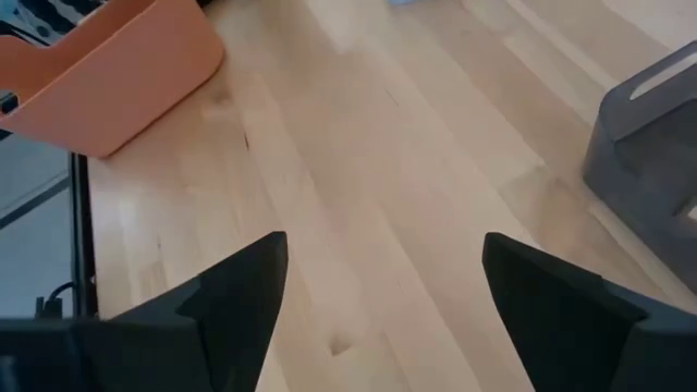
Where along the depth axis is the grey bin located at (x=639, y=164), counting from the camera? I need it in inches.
around 8.5 in
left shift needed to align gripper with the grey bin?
no
